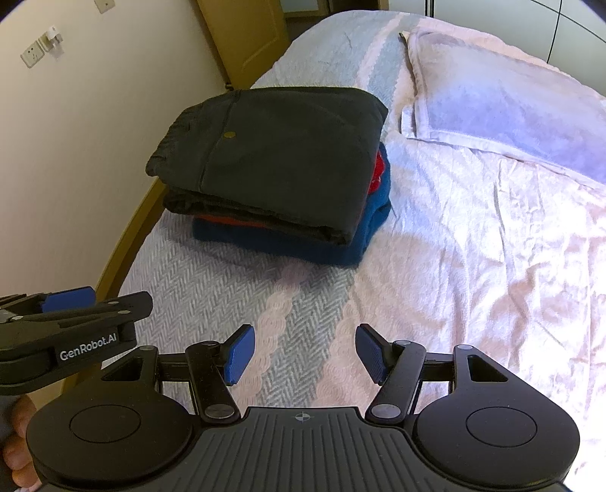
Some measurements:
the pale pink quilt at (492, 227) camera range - 373 millimetres
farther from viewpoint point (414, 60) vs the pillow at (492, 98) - point (414, 60)
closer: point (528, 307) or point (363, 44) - point (528, 307)
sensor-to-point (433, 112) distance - 435 millimetres
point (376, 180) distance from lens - 368 millimetres
